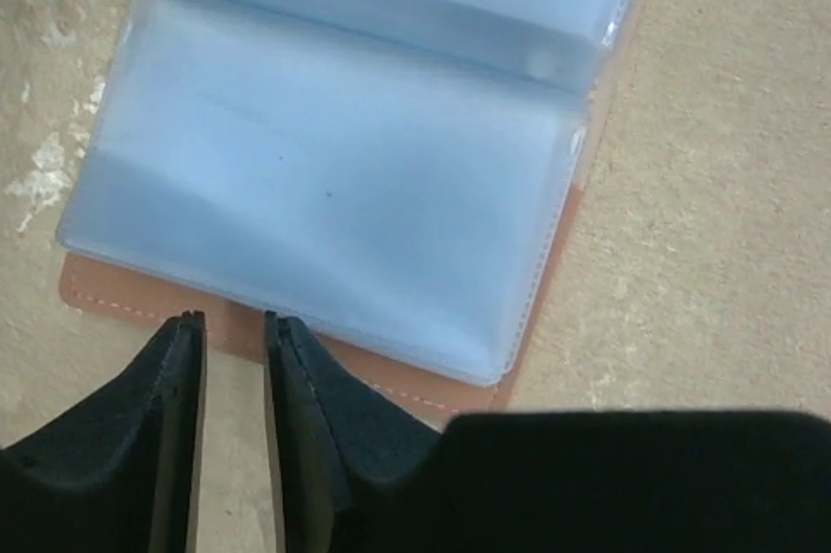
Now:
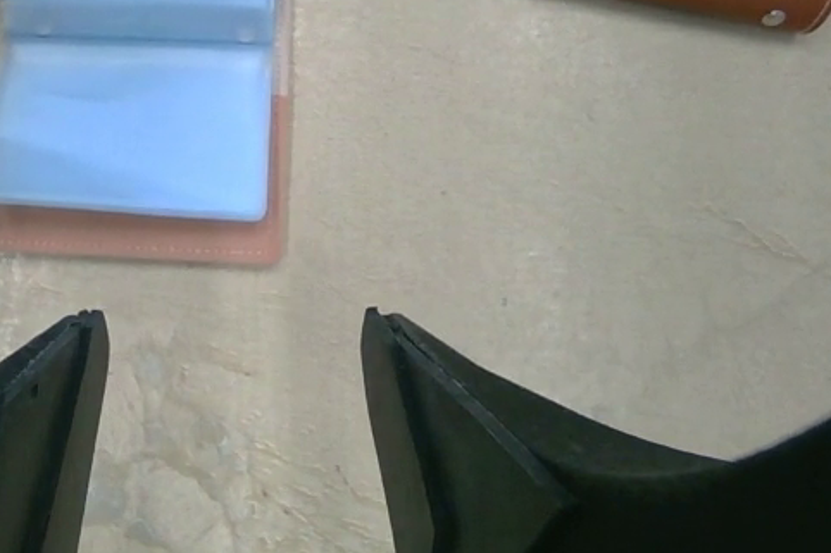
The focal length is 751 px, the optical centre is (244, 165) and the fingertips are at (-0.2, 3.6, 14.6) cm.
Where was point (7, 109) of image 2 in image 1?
[128, 100]
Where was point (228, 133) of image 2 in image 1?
[477, 235]
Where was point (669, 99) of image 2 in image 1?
out of view
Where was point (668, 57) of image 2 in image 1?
out of view
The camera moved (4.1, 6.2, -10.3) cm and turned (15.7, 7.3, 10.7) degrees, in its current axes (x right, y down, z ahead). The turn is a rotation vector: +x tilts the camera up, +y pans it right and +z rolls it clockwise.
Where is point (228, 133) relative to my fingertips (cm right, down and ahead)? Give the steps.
In image 1: (477, 235)
Lens distortion: small
Without the rotation = (477, 235) rotated by (-15.7, -7.3, -10.7) degrees = (414, 408)
Disparity in y = 408 - 133 = 275 px
Pixels from centre = 408 - 165 = 243 px
Depth = (focal length · move down - pixels from centre · move ahead) / disparity = (751 · 6.2 - 243 · (-10.3)) / 275 = (4656.2 - (-2502.9)) / 275 = 7159.1 / 275 = 26.0 cm
Right of the camera = (x - centre x) · depth / focal length = (228 - 244) · 26.0 / 751 = -0.6 cm
Down from the camera = (y - centre y) · depth / focal length = (133 - 165) · 26.0 / 751 = -1.1 cm
From the fingertips = (right, down, depth) - fingertips = (-0.6, -1.1, 26.0) - (-0.2, 3.6, 14.6) = (-0.4, -4.7, 11.4) cm
If I closed now, would that point be between the fingertips? no
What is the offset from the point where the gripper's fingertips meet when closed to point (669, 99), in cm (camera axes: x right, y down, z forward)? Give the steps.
In image 1: out of view, so can't triangulate
Depth by eye ≈ 26.2 cm
Right of the camera ≈ 15.0 cm
Down from the camera ≈ -2.3 cm
From the fingertips = (right, down, depth) - fingertips = (15.0, -2.3, 26.2) - (-0.2, 3.6, 14.6) = (15.2, -5.9, 11.6) cm
If I closed now, would that point be between the fingertips? no
